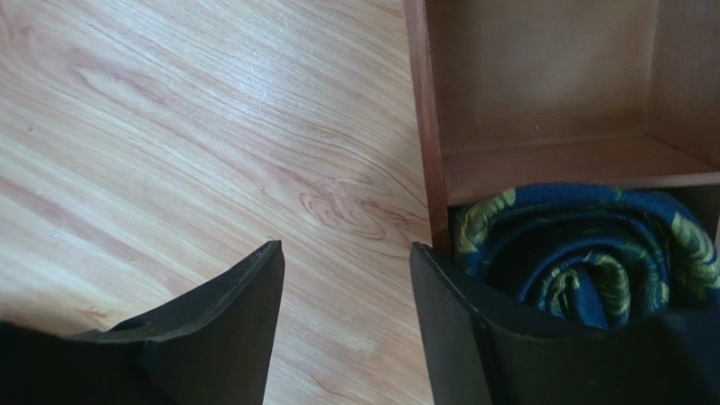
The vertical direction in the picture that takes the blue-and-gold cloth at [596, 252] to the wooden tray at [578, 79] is up.
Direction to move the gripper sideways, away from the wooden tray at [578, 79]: left.
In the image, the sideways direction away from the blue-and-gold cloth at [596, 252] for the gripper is left.
